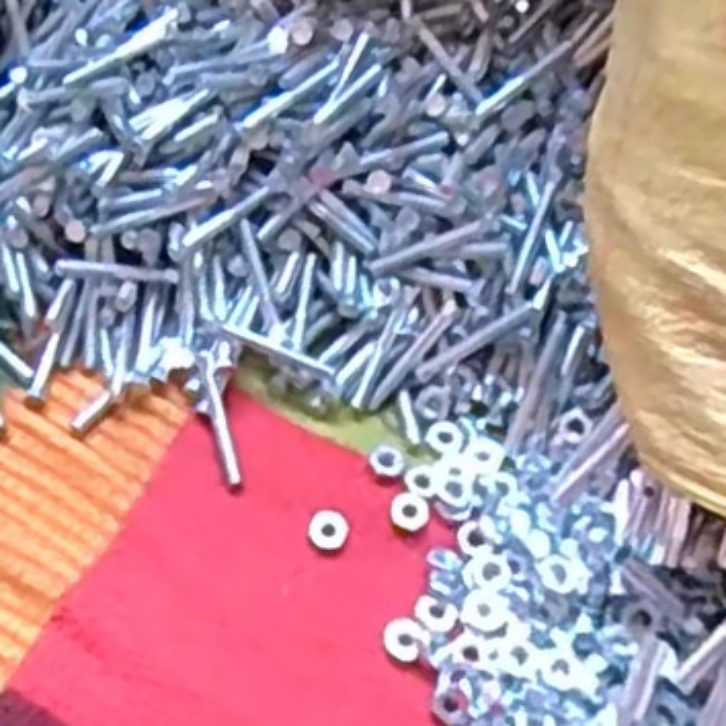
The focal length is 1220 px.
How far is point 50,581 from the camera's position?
18.19 inches

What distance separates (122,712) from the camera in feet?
1.426

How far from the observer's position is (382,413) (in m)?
0.525

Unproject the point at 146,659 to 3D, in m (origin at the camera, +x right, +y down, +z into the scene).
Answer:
(-0.079, 0.106, 0.450)

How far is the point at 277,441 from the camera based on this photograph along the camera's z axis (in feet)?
1.684

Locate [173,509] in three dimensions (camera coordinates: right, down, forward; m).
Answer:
(-0.077, 0.058, 0.496)

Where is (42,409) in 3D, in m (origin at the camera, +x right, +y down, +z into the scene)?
(-0.136, 0.020, 0.511)

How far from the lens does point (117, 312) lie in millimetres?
529

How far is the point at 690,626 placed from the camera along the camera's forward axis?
47.0cm

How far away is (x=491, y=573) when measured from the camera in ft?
1.593

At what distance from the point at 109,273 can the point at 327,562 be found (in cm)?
15.3

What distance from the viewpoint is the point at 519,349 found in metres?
0.522

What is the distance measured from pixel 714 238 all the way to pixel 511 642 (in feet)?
0.526

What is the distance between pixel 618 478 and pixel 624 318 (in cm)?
6.7

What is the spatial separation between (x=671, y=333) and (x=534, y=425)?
91 mm

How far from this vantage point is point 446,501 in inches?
19.70

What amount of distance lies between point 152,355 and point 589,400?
18.1cm
